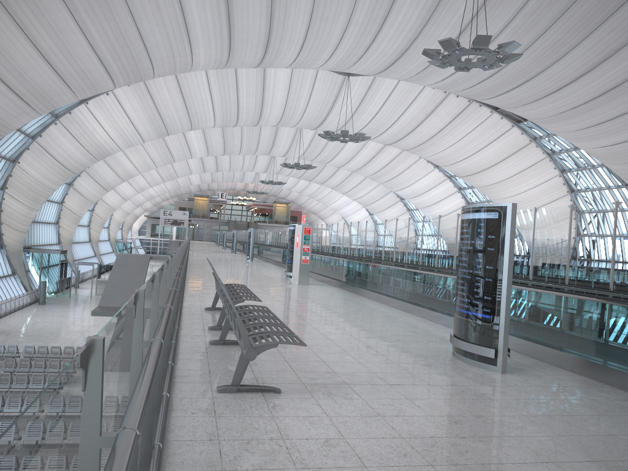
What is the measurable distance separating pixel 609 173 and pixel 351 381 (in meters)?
45.2

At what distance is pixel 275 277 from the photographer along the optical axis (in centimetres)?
1896

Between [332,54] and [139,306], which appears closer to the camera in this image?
[139,306]

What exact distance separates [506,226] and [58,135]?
40.6m

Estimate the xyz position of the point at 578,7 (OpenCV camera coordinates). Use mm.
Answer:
(12620, -10919, 25996)

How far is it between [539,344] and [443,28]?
24.1 meters

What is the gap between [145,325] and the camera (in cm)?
265

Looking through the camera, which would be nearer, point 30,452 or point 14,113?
point 30,452

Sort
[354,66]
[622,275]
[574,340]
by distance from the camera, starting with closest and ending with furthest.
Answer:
[574,340] → [622,275] → [354,66]

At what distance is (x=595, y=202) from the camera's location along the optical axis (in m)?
47.2

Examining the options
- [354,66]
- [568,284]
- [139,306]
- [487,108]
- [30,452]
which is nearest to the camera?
[30,452]

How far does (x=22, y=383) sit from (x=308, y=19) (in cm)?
2011

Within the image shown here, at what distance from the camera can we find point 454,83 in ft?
110

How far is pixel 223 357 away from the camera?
5.84 meters

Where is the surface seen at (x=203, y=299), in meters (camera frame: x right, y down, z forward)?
(-2.23, 1.29, 10.96)

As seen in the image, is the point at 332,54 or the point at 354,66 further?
the point at 354,66

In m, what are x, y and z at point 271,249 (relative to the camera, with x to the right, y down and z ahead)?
(-2.44, 0.82, 31.13)

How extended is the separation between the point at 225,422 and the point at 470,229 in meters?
3.93

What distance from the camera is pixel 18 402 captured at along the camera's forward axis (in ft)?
55.4

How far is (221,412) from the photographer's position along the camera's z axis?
13.1ft

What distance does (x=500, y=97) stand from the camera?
3433cm

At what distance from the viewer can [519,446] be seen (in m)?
3.72

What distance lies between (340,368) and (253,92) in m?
39.3
